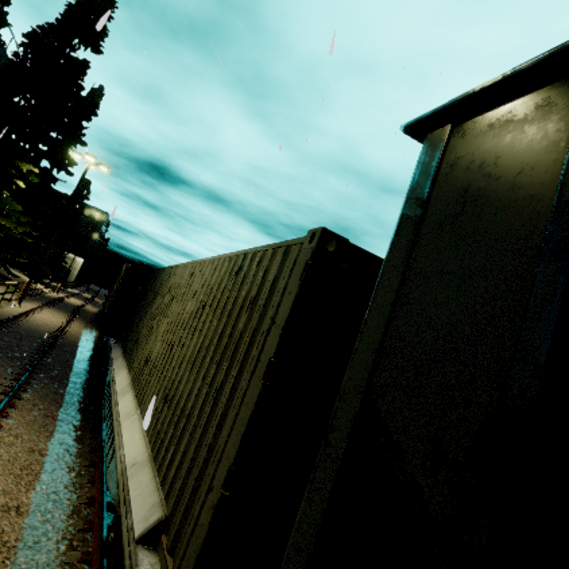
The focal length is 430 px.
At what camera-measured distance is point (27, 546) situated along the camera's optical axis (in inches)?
207

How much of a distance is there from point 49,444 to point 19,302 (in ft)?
63.9

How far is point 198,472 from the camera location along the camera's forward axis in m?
3.36

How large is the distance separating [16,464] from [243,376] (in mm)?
5746

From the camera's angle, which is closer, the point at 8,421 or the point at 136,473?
the point at 136,473

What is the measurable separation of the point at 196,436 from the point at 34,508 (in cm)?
401

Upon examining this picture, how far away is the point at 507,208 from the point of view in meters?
1.36

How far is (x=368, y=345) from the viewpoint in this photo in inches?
65.5

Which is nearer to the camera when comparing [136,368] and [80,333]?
[136,368]

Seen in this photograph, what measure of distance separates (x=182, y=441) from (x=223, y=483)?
1401mm

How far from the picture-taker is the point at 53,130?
101ft

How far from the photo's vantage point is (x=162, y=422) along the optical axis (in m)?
4.87

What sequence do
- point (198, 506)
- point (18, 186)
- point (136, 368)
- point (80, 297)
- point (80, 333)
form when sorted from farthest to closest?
point (80, 297), point (18, 186), point (80, 333), point (136, 368), point (198, 506)

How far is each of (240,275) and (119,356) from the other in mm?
7294

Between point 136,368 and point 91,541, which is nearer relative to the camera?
point 91,541

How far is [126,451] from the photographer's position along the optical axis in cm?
506

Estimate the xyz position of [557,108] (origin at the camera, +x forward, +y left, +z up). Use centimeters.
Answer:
(134, -80, 53)

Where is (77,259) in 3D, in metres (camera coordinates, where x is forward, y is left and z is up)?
(68.64, 34.82, 4.19)

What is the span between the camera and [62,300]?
40.0 m

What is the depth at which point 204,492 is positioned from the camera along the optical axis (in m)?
3.13

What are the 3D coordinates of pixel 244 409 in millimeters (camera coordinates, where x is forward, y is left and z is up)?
(2964, 284, -823)

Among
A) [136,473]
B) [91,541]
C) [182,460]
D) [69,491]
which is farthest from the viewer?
[69,491]

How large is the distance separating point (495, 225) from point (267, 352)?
6.24 ft
